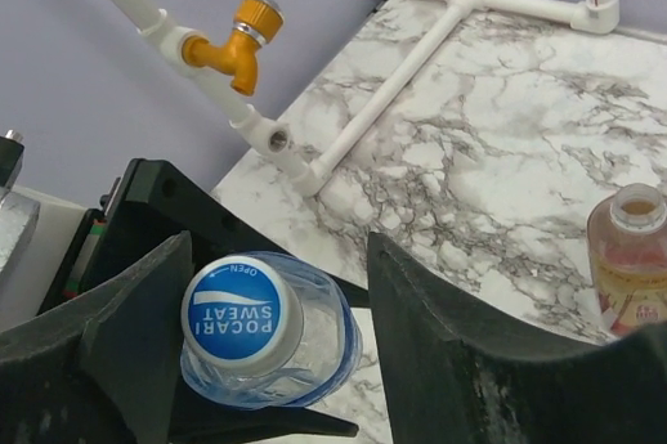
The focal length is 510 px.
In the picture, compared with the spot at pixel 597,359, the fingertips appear higher.
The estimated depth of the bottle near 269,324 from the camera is 128 mm.
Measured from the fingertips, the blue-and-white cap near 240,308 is 25 mm away.
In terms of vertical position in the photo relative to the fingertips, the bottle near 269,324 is further down.
